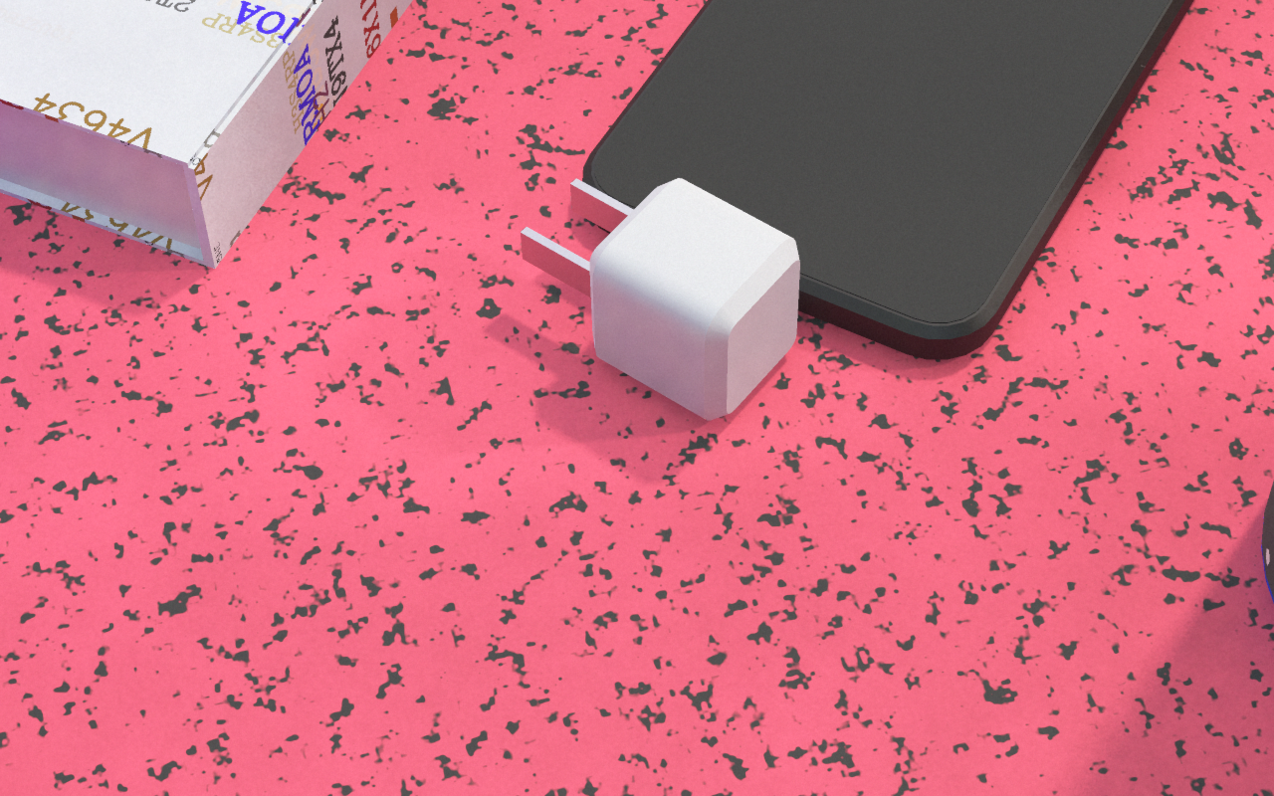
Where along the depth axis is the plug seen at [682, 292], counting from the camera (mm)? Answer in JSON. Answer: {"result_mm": 391}
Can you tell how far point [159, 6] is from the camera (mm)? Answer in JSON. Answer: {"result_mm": 432}
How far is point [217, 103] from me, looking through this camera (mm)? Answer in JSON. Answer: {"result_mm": 418}
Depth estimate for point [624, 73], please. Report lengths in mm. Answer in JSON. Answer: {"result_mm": 455}
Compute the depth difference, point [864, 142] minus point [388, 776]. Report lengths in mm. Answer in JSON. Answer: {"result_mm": 63}
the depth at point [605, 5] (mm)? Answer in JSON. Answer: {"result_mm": 466}
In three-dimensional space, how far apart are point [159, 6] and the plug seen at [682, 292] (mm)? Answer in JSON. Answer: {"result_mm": 106}
